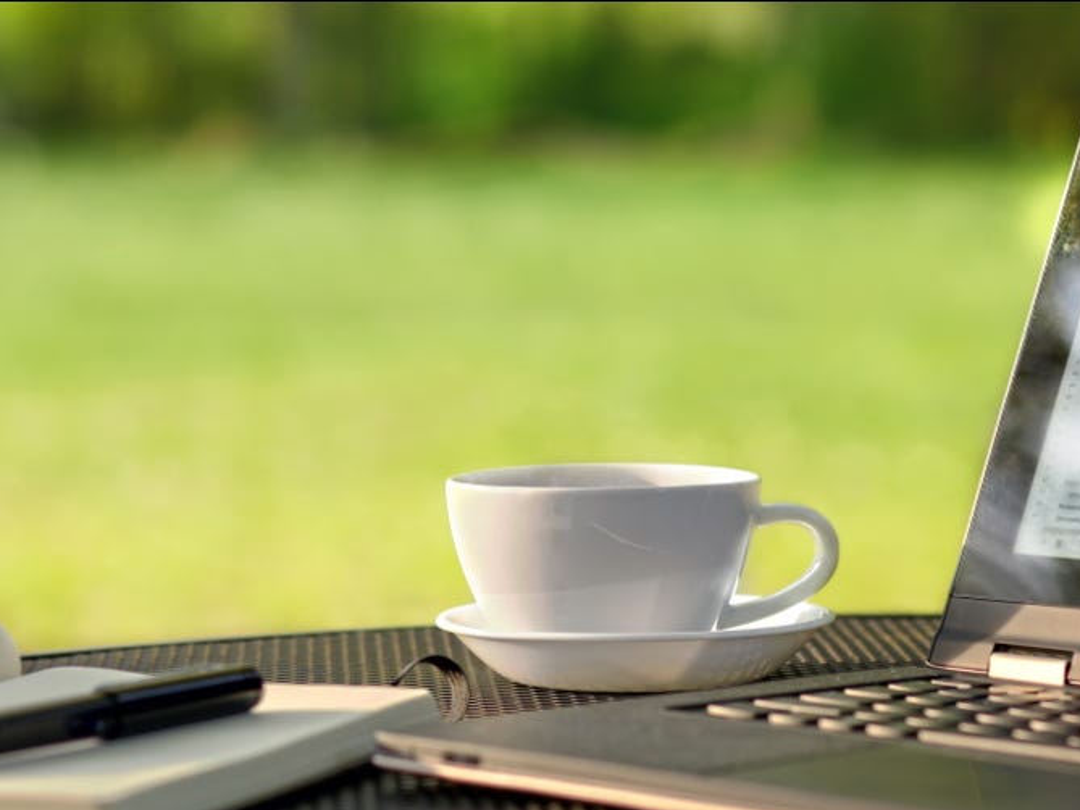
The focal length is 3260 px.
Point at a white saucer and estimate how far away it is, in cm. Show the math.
Location: (636, 654)
Endpoints: (439, 626), (835, 615)
Apparent size = √((835 - 439)² + (626 - 615)²) = 396 px
Real size ≈ 13.6 cm
Distance from the camera = focal length · real size / apparent size = 3260 · 13.6 / 396 = 112.0 cm
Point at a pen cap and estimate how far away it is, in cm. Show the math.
Location: (181, 701)
Endpoints: (108, 713), (262, 683)
Apparent size = √((262 - 108)² + (713 - 683)²) = 157 px
Real size ≈ 4.7 cm
Distance from the camera = focal length · real size / apparent size = 3260 · 4.7 / 157 = 97.6 cm
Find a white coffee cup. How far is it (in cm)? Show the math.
Location: (622, 546)
Endpoints: (454, 541), (835, 552)
Apparent size = √((835 - 454)² + (552 - 541)²) = 381 px
Real size ≈ 13.1 cm
Distance from the camera = focal length · real size / apparent size = 3260 · 13.1 / 381 = 112.1 cm
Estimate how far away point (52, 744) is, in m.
0.951
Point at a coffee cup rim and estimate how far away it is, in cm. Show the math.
Location: (569, 470)
Endpoints: (449, 481), (759, 478)
Apparent size = √((759 - 449)² + (481 - 478)²) = 310 px
Real size ≈ 11.2 cm
Distance from the camera = focal length · real size / apparent size = 3260 · 11.2 / 310 = 117.8 cm
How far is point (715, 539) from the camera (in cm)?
112.5
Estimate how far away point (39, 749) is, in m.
0.958
